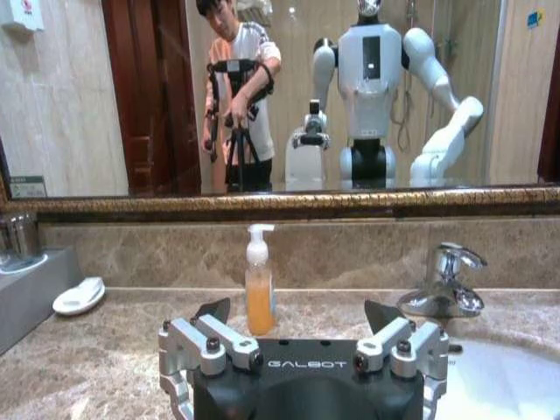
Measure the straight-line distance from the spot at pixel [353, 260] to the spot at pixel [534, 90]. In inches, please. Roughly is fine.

73 in

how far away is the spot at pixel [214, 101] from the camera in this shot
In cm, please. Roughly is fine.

156 cm

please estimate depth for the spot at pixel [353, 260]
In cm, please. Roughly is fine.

61 cm

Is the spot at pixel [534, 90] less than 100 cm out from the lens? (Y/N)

N

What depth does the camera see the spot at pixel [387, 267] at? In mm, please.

603 mm

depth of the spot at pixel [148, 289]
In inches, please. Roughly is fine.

26 in

